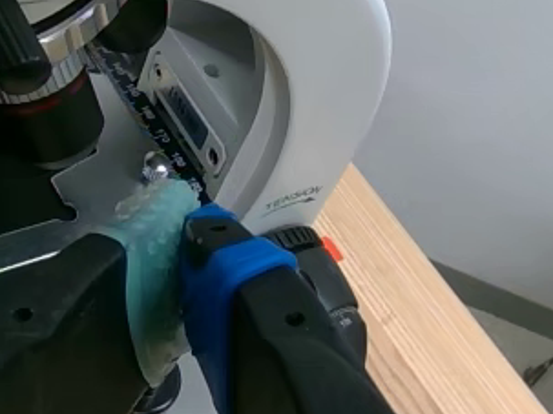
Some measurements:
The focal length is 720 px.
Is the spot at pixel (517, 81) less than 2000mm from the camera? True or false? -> True.
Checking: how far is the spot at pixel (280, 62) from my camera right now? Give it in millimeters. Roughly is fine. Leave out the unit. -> 188
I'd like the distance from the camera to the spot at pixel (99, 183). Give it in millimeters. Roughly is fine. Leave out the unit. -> 203
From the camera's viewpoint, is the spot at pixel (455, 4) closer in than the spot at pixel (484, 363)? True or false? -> False.
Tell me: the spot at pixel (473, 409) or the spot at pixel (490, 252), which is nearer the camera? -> spot at pixel (473, 409)
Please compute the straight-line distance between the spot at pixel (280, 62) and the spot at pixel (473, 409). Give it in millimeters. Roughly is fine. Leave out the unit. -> 331
